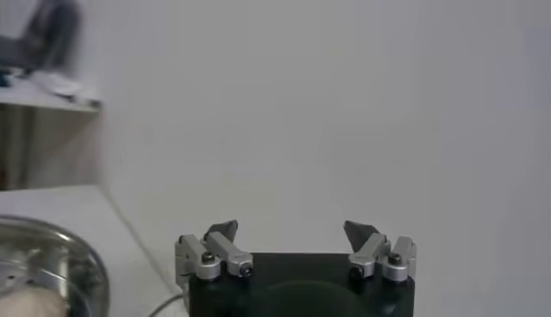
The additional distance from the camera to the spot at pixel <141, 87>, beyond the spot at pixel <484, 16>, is 422 mm.
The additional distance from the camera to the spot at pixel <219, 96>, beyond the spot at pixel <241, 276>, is 366 mm.
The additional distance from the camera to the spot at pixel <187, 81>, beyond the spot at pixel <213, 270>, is 434 mm.
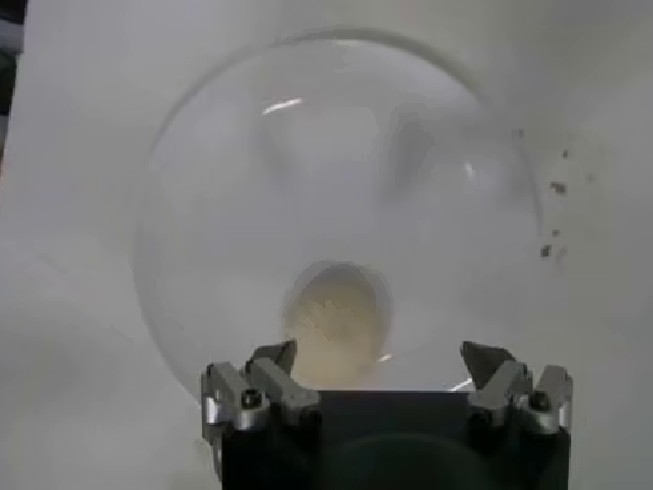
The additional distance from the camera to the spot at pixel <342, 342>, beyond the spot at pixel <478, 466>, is 225 mm.
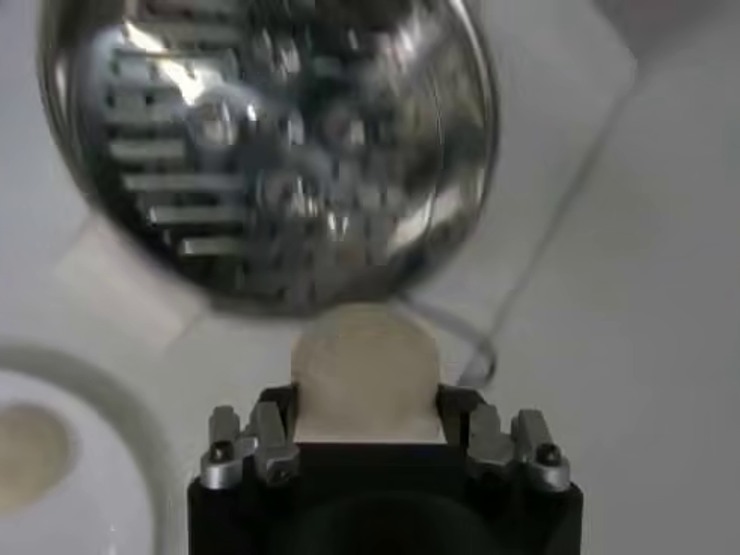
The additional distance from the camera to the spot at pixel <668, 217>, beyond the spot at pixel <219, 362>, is 152 mm.
